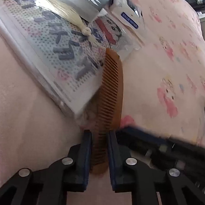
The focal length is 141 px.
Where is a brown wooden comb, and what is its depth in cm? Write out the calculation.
Location: (110, 95)
Endpoints: (96, 110), (121, 114)
Size in the image = sqrt((121 - 96)**2 + (114 - 110)**2) = 25 px
True size ~ 2.4 cm
Distance from the camera = focal length * true size / size in the image = 141 * 2.4 / 25 = 13.5 cm
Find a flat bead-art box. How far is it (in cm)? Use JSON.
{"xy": [43, 45], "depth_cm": 10.5}
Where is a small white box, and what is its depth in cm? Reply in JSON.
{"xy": [128, 10], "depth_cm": 23.3}
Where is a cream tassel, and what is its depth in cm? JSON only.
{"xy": [61, 10], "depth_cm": 13.1}
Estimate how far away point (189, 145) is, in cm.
10.4
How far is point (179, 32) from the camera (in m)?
0.569
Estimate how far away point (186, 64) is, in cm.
43.7
